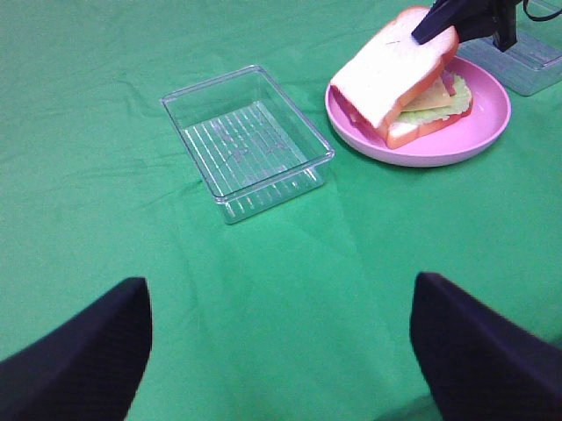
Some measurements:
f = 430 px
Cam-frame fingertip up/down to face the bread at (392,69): up
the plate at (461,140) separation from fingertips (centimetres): 44
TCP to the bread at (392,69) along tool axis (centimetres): 40
